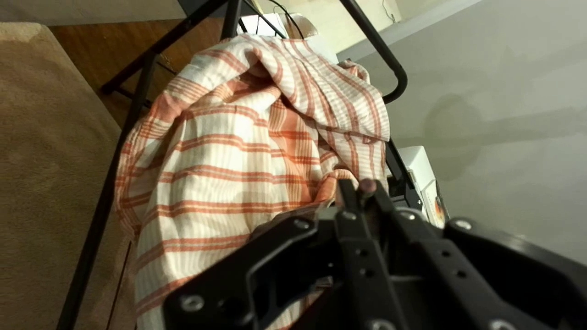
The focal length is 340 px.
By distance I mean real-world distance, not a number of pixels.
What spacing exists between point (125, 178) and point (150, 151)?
2.9 centimetres

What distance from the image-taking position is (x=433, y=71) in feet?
5.813

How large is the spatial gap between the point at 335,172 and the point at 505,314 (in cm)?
31.8

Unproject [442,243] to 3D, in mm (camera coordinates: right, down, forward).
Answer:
(45, 24, 103)

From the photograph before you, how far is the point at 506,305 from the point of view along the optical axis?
75 mm

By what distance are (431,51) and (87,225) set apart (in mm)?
1742

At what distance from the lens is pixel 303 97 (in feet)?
1.209

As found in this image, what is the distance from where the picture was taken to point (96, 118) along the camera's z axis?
53.2 centimetres

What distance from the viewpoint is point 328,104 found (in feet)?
1.276

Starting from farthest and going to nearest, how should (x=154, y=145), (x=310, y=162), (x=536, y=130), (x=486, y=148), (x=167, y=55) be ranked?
1. (x=486, y=148)
2. (x=536, y=130)
3. (x=167, y=55)
4. (x=310, y=162)
5. (x=154, y=145)

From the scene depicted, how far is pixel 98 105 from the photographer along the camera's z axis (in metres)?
0.542

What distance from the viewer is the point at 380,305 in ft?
0.247

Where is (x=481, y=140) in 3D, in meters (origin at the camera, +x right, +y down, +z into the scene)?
(0.990, -0.138, 1.787)

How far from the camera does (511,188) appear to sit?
181.7 cm

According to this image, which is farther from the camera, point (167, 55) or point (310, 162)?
point (167, 55)

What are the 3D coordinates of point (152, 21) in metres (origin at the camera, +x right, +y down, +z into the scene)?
(-0.289, -0.295, 0.683)

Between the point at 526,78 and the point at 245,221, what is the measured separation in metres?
1.744

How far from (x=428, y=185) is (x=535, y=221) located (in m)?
1.143

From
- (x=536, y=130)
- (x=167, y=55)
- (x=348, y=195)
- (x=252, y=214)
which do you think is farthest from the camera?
(x=536, y=130)

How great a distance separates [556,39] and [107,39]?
5.658 feet

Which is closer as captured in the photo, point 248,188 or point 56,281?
point 248,188

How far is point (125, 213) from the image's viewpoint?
0.902 ft
